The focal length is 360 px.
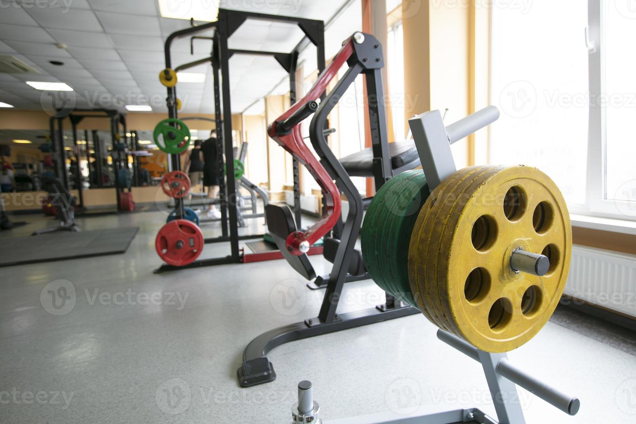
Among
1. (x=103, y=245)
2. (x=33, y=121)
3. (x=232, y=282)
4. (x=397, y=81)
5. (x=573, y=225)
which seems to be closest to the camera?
(x=573, y=225)

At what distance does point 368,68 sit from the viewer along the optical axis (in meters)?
1.84

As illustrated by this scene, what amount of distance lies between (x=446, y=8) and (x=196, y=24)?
10.1 feet

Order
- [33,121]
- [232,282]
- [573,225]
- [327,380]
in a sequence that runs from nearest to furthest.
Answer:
1. [327,380]
2. [573,225]
3. [232,282]
4. [33,121]

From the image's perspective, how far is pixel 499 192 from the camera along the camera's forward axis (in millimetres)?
709

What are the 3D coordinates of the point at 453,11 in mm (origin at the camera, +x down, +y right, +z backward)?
(-1624, 1101, -2895)

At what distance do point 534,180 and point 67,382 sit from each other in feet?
6.54

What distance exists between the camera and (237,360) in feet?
5.80

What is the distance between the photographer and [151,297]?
8.86 ft

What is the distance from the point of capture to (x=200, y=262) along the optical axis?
3.49 m

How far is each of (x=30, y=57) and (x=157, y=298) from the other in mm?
5034

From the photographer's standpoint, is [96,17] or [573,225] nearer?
[573,225]

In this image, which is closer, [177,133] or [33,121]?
[177,133]

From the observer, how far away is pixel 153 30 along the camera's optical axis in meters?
4.46

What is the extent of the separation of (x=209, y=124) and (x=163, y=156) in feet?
7.48

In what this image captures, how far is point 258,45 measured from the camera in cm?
538

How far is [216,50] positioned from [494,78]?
272 centimetres

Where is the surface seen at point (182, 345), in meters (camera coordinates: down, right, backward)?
(0.73, -0.73, -1.94)

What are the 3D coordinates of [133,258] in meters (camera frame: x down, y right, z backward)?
(0.51, -2.04, -3.94)

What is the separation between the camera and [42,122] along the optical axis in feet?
30.8

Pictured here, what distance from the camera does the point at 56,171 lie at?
689cm

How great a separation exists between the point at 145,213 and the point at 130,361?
24.1 feet

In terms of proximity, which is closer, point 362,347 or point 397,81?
point 362,347
